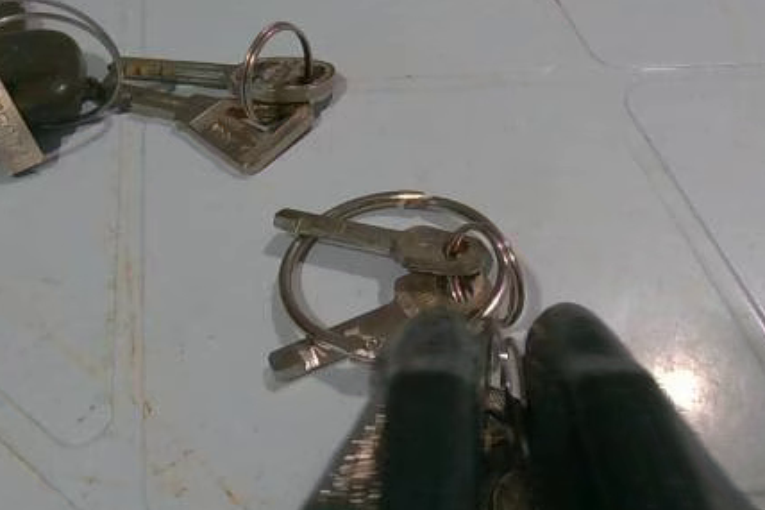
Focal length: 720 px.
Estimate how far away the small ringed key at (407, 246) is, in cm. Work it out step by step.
Real size ≈ 4.0 cm
Endpoints: (276, 226), (485, 258)
Size in the image = sqrt((485 - 276)^2 + (258 - 226)^2) = 211 px
Distance from the camera = focal length * real size / size in the image = 720 * 4.0 / 211 = 13.6 cm
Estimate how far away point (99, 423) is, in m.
0.11
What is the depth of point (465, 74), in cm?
16.8
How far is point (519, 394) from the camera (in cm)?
11.9
